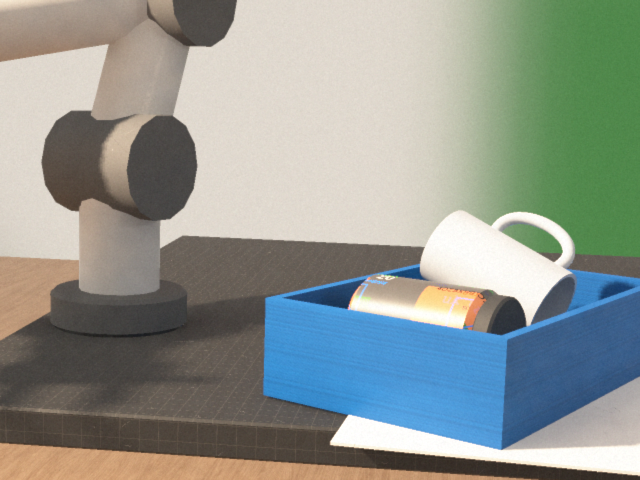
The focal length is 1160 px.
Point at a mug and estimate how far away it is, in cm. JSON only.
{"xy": [502, 262], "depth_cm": 91.3}
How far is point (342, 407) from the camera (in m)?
0.836
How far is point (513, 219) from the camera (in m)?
0.971
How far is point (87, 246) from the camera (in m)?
1.082
